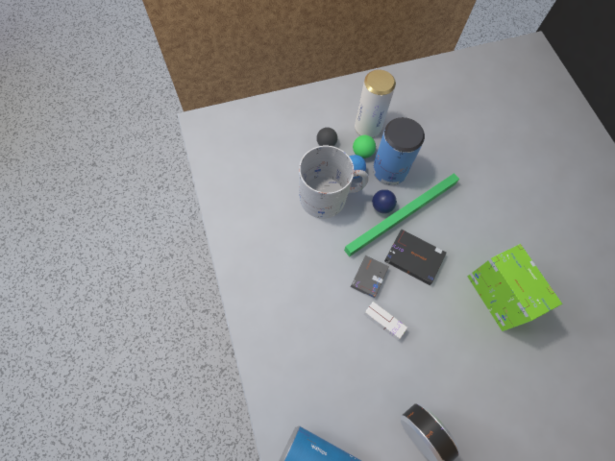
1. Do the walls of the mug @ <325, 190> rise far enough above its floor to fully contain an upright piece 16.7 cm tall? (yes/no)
No
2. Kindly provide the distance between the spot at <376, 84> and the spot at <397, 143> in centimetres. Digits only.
11.2
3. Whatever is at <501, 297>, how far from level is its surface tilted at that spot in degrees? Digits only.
90
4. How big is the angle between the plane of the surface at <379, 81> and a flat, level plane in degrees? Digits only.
0
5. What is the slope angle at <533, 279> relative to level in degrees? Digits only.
0
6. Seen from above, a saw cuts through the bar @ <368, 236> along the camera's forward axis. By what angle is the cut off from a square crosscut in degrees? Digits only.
35
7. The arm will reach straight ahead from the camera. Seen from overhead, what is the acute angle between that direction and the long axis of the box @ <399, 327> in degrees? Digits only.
56
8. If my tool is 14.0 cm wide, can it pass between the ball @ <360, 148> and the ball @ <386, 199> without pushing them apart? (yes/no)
No
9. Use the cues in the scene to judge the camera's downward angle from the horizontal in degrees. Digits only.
68
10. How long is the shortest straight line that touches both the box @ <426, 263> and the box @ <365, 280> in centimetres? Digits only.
0.9
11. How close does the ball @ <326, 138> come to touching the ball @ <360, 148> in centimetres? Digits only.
3.0
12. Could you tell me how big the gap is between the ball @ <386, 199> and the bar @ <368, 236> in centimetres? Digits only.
0.6
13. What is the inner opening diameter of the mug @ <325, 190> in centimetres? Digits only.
8.5
